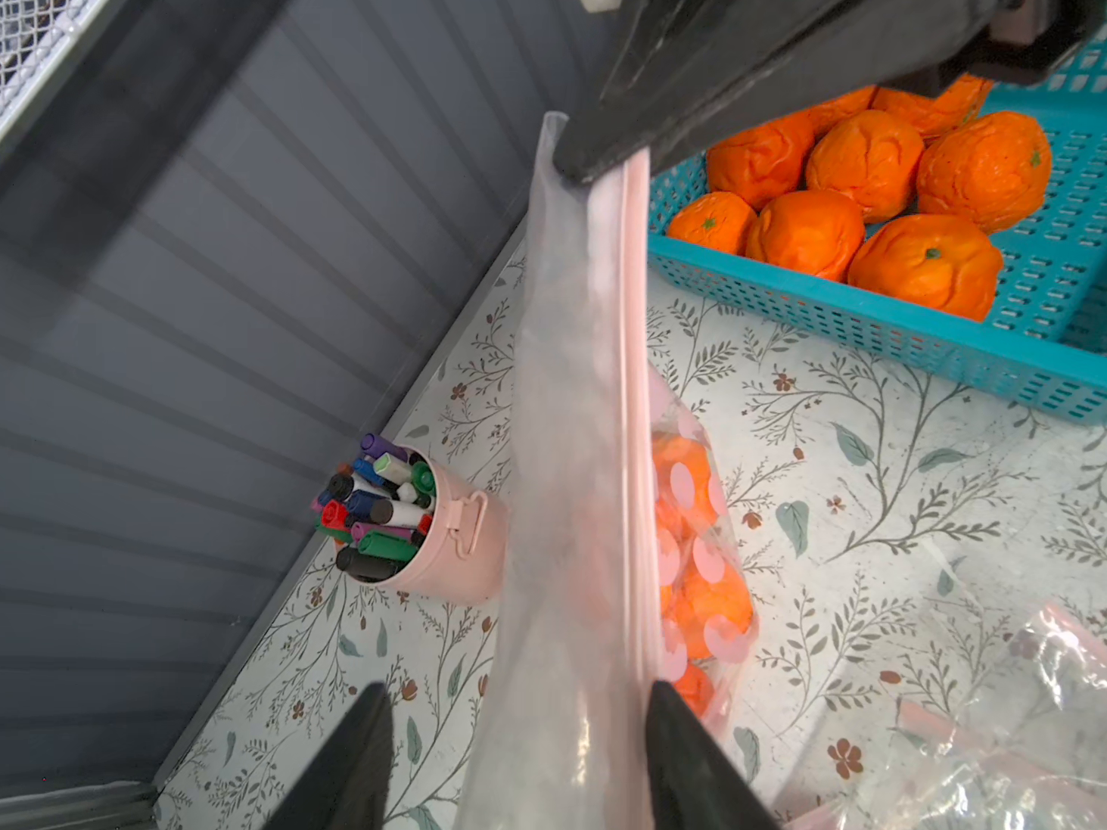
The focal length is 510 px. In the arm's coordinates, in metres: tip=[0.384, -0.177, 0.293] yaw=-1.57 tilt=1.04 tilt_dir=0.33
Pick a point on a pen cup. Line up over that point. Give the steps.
Pen cup: pixel (455, 568)
Where the gripper would land: (736, 707)
Error right in the picture ≈ -0.158 m
Error up in the picture ≈ 0.080 m
Picture right, in the arm's axes = (cos(yaw), sin(yaw)) = (cos(-1.57), sin(-1.57)) = (0.001, -1.000)
Picture up, in the arm's axes = (-sin(yaw), cos(yaw)) = (1.000, 0.001)
Move = error right × picture right + error up × picture up = -0.158 × (0.001, -1.000) + 0.080 × (1.000, 0.001) = (0.080, 0.158) m
Target = tip + move = (0.384, -0.177) + (0.080, 0.158) = (0.464, -0.019) m
Distance to move = √(0.080² + 0.158²) = 0.177 m
Lined up to begin with (within 0.02 m)? 0.177 ≥ 0.02, so no
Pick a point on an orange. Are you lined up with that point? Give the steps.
Orange: pixel (985, 168)
Where the gripper would land: (736, 707)
Error right in the picture ≈ 0.194 m
Error up in the picture ≈ 0.255 m
Picture right, in the arm's axes = (cos(yaw), sin(yaw)) = (cos(-1.57), sin(-1.57)) = (0.001, -1.000)
Picture up, in the arm's axes = (-sin(yaw), cos(yaw)) = (1.000, 0.001)
Move = error right × picture right + error up × picture up = 0.194 × (0.001, -1.000) + 0.255 × (1.000, 0.001) = (0.255, -0.194) m
Target = tip + move = (0.384, -0.177) + (0.255, -0.194) = (0.639, -0.371) m
Distance to move = √(0.255² + (-0.194)²) = 0.320 m
Lined up (within 0.02 m)? 0.320 ≥ 0.02, so no
